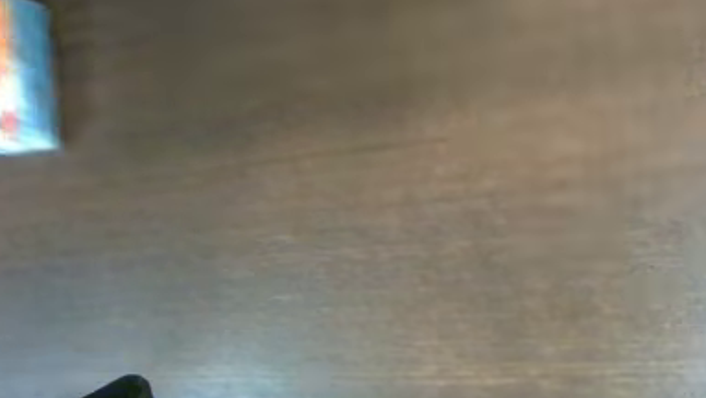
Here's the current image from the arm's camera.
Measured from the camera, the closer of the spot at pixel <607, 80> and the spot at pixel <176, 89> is the spot at pixel <607, 80>.
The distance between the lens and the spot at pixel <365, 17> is 25.9 cm.
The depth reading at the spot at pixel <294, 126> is 27.8 cm.
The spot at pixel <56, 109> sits 33.2 cm from the camera.
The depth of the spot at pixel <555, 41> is 22.7 cm.
